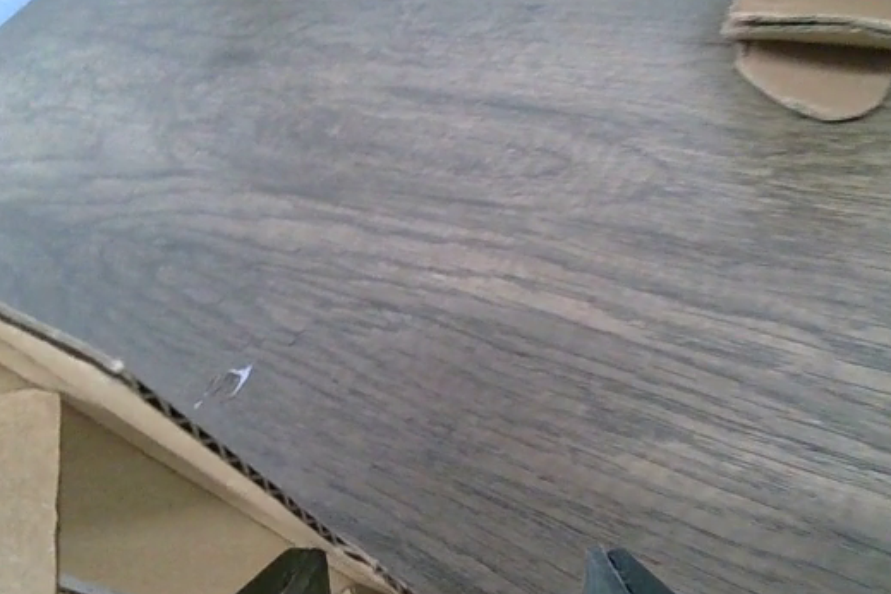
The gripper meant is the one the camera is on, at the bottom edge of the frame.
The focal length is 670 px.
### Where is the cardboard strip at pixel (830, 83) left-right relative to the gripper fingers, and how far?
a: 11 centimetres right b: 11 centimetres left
a

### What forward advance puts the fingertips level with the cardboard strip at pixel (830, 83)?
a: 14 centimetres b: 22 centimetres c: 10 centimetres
a

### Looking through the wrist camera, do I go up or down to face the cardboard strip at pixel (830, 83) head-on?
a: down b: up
b

